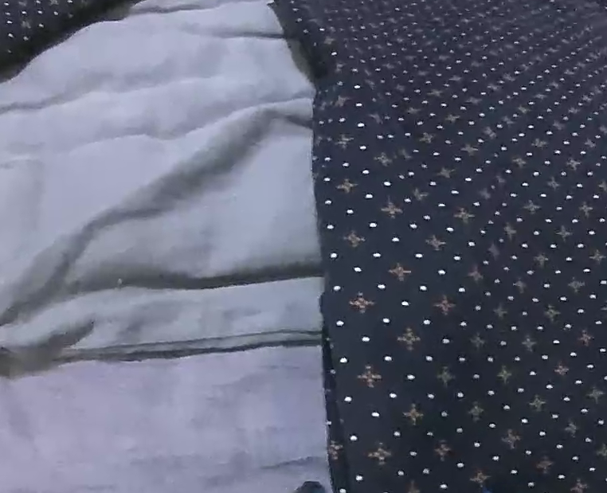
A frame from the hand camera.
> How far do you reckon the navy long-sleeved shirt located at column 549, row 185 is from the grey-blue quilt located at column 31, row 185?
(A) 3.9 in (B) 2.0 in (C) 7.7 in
C
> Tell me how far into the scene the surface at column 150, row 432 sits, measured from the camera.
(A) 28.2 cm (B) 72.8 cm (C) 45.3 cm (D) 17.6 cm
D
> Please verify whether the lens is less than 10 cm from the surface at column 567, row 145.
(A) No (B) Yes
A
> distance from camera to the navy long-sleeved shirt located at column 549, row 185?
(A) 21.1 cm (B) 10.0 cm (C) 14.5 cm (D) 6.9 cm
A
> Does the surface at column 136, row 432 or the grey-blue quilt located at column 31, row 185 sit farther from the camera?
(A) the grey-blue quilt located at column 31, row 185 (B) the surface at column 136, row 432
A
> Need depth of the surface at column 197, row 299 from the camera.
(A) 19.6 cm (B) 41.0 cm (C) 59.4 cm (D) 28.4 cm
A
